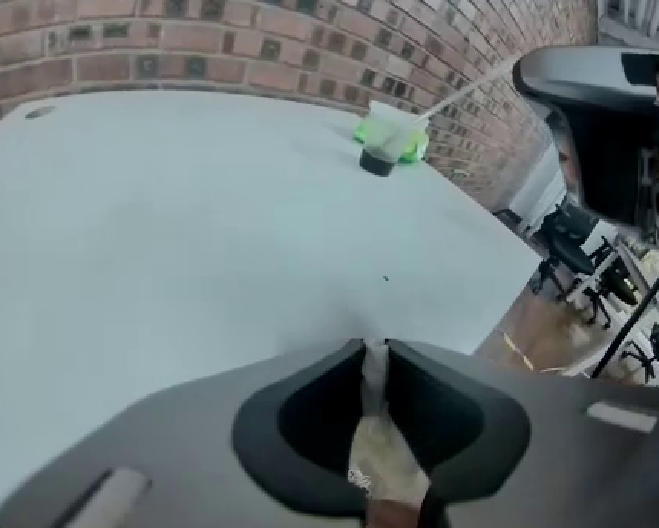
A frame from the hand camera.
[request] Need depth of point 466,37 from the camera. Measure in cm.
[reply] 47.1 cm
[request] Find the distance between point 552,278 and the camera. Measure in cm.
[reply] 154.1 cm
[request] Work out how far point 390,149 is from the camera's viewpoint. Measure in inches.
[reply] 10.7 in
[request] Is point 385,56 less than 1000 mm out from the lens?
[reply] Yes
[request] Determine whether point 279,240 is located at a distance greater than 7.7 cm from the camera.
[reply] Yes
